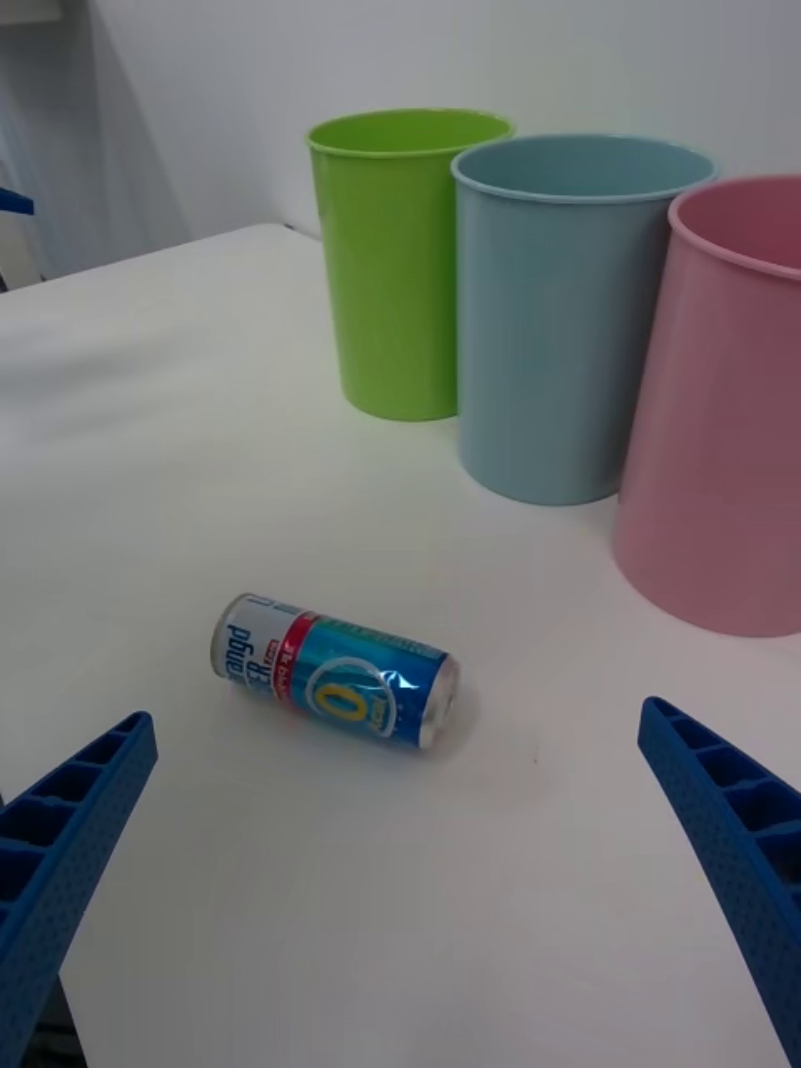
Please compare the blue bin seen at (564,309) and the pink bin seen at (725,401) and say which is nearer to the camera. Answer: the pink bin
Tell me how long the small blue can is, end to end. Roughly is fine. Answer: 14 cm
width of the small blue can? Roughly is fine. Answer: 5 cm
